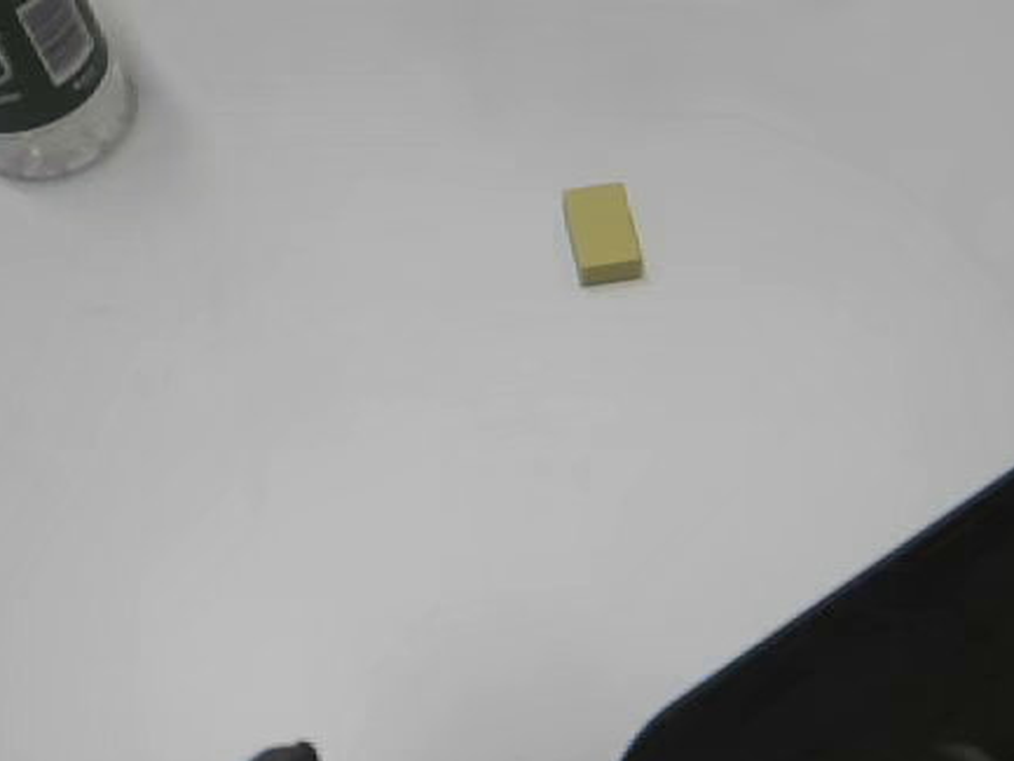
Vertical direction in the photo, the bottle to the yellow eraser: down.
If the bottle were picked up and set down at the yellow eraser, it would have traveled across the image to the right.
